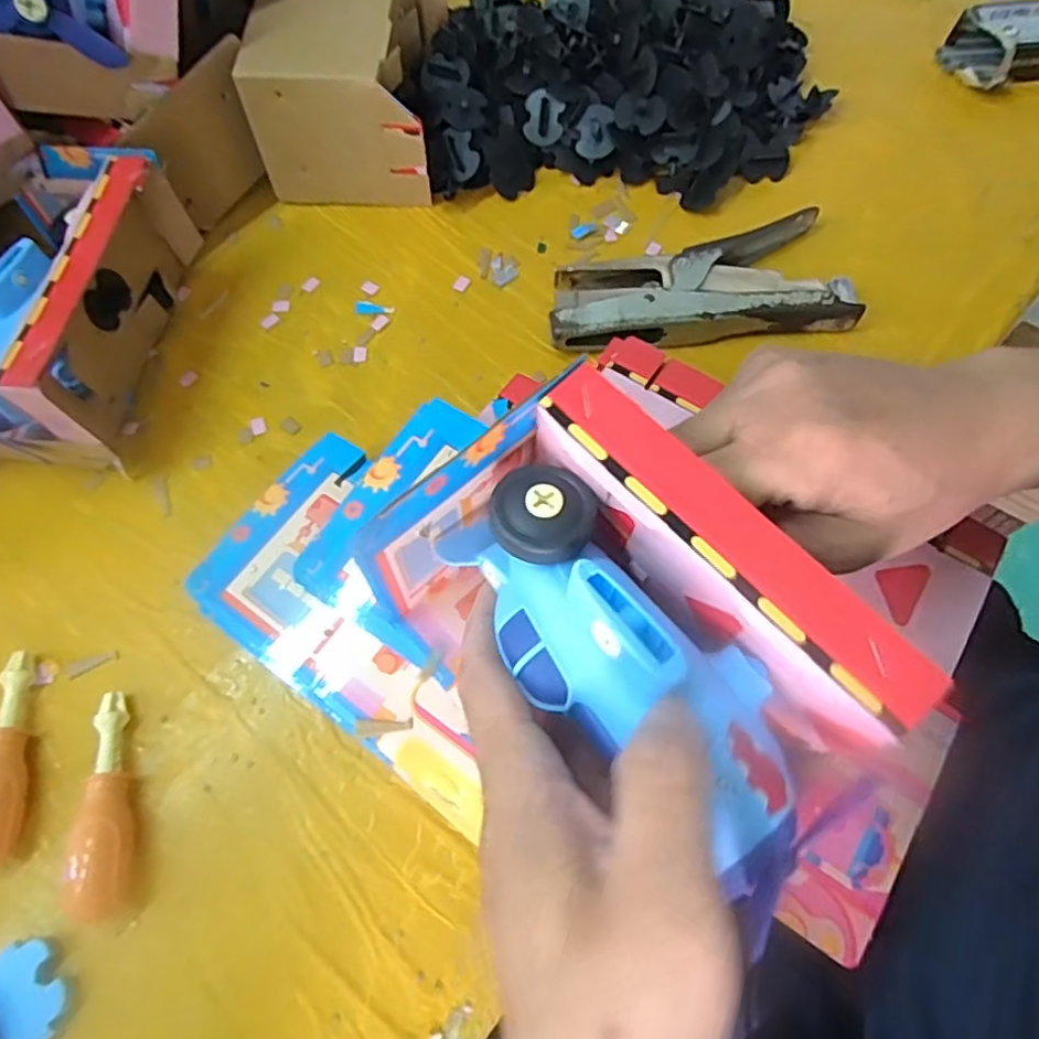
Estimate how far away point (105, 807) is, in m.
0.30
